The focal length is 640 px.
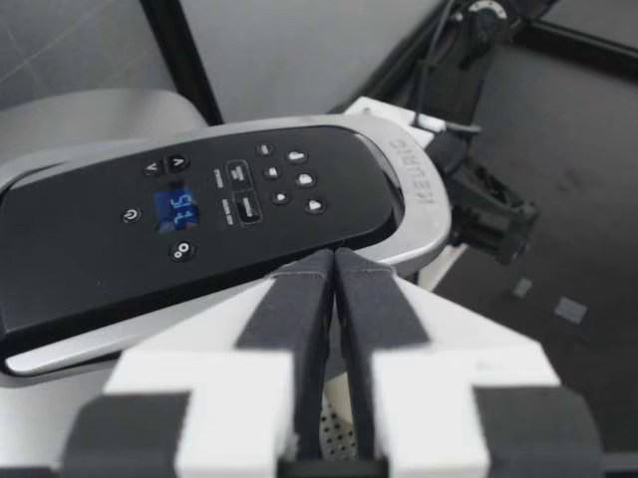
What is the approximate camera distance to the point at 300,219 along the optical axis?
10.72 inches

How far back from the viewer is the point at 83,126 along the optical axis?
1.075 feet

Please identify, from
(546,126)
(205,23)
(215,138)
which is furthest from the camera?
(546,126)

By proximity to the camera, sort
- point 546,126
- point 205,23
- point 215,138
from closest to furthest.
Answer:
point 215,138 < point 205,23 < point 546,126

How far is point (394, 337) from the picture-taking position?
0.073 meters

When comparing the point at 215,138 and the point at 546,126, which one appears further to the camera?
the point at 546,126

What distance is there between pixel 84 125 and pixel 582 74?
57.3 cm

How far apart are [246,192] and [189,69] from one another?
0.228m

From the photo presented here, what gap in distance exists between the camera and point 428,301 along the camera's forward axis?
88mm

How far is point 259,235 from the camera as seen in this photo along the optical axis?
0.874 feet

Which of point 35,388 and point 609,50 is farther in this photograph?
point 609,50

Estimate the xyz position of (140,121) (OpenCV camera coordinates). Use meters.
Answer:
(-0.105, -0.059, 0.335)

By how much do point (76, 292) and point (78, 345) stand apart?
2.2 centimetres

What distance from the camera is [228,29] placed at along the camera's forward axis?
508mm

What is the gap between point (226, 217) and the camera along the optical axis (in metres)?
0.271

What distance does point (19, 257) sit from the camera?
26.7cm

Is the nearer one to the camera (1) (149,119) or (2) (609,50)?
(1) (149,119)

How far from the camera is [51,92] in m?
0.412

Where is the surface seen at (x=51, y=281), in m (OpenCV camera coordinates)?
(-0.117, 0.019, 0.258)

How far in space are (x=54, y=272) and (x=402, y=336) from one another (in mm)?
224

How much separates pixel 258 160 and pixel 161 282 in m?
0.074

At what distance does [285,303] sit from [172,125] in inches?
10.72

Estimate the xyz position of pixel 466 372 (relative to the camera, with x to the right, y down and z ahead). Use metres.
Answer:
(0.013, 0.014, 0.064)
